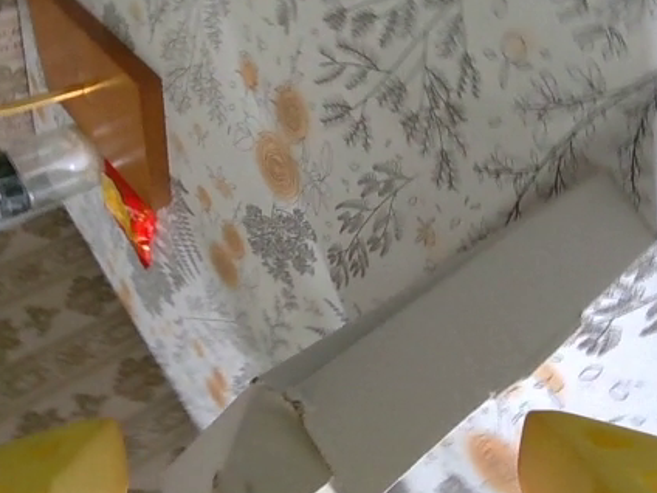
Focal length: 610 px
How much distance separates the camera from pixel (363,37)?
24.5 cm.
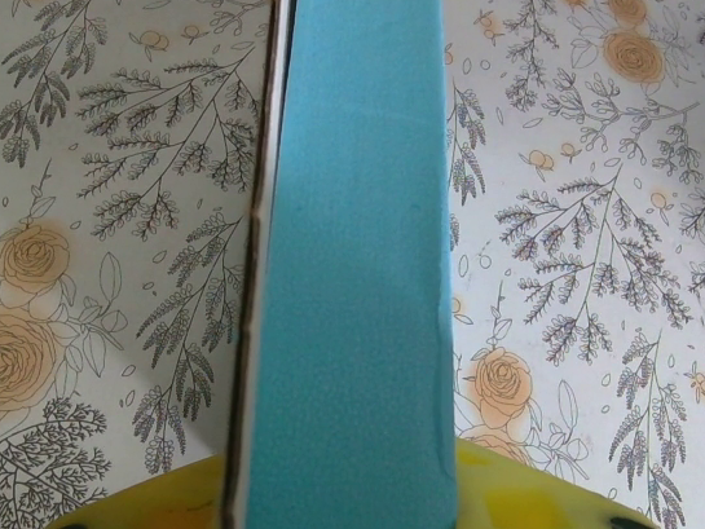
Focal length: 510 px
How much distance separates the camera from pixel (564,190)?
26.1 cm.
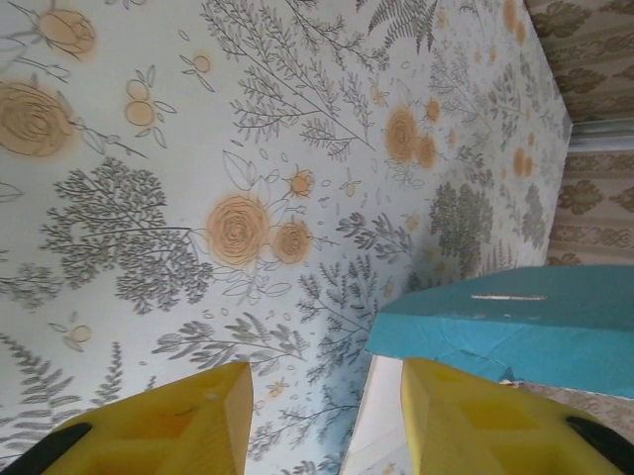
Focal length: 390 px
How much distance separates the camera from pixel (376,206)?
30.9 cm.
